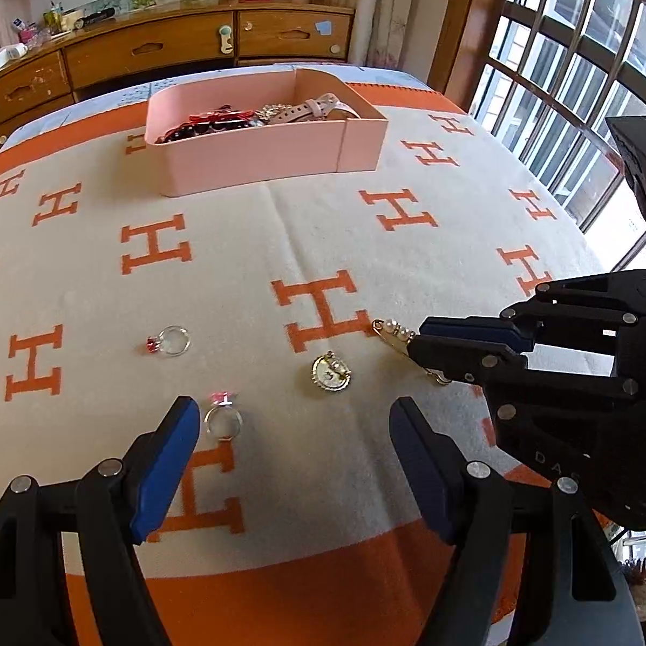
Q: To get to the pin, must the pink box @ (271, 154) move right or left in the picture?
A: right
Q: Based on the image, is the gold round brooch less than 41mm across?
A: yes
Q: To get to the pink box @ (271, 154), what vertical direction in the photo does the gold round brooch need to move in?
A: up
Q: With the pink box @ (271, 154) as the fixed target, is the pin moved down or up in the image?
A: up
